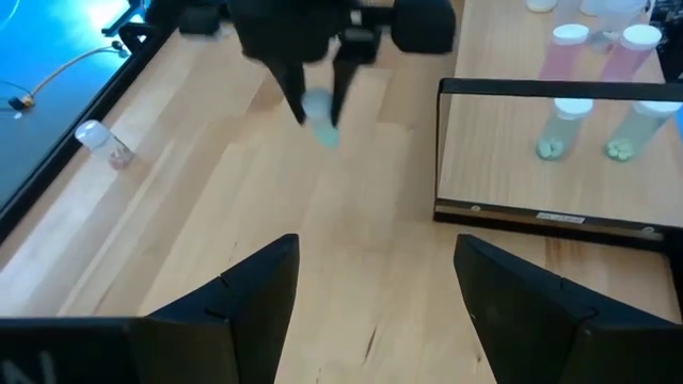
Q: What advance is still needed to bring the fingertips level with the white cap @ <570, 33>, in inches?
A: 9.3 inches.
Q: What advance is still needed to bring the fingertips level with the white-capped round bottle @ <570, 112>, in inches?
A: 6.7 inches.
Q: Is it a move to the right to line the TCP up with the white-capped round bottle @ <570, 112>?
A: Yep.
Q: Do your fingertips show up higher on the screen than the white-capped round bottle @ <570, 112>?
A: Nope.
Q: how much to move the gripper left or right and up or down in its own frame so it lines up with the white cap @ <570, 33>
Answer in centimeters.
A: 18.8 centimeters to the right, then 8.7 centimeters up.
